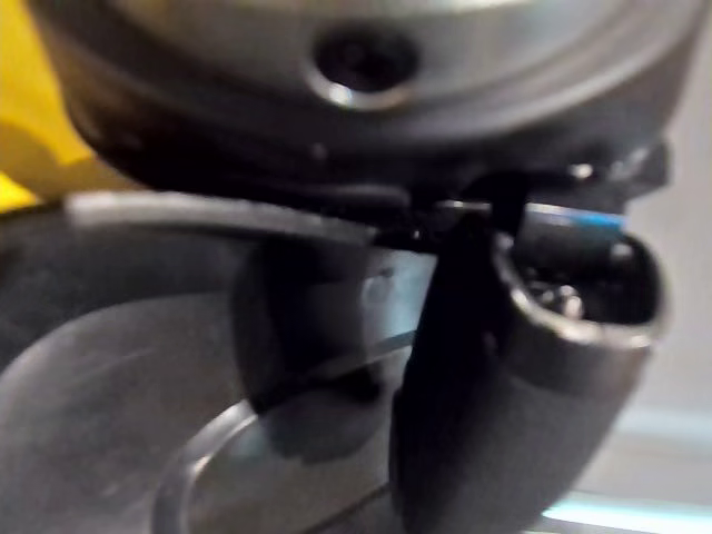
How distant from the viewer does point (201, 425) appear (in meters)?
0.06

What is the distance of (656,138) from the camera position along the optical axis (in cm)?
6.9

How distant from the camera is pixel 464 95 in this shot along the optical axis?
0.150 feet

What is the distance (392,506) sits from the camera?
76 millimetres

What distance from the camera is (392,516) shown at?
0.08 metres

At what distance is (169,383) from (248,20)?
0.06 metres

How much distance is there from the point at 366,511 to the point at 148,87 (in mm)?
93

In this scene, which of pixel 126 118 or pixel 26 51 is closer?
pixel 126 118

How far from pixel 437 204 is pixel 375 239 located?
0.01 m

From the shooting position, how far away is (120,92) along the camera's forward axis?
4.6cm

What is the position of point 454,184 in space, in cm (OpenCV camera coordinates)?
(1.3, -1.6, 5.2)

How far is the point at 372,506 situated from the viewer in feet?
0.27

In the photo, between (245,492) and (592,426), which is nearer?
(592,426)

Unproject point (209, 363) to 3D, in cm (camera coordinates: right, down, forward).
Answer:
(-3.0, 1.4, 6.1)

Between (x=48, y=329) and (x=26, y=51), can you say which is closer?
(x=48, y=329)

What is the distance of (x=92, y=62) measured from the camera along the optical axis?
4.4 cm

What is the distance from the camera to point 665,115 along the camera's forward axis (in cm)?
6.9

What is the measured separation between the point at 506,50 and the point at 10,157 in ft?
0.37

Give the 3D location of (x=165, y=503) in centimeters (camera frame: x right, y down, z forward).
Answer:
(-3.7, 3.9, 6.0)

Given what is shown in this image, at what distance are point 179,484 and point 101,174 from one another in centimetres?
6.1

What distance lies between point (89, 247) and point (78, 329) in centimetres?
1.4
